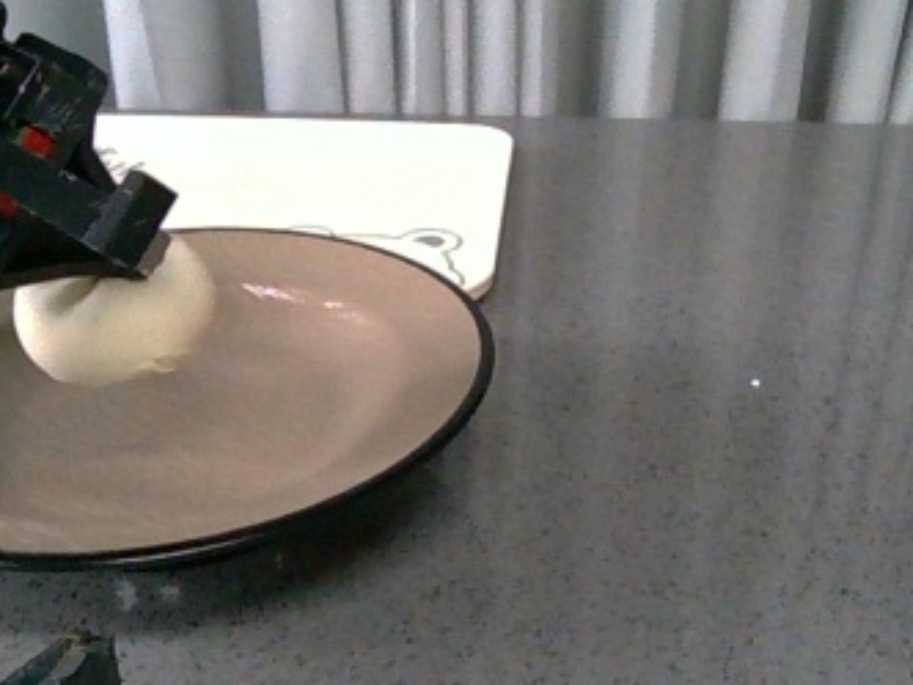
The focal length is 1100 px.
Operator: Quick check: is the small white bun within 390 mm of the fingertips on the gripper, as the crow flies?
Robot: Yes.
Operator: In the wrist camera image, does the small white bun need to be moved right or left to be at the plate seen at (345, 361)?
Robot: Right.
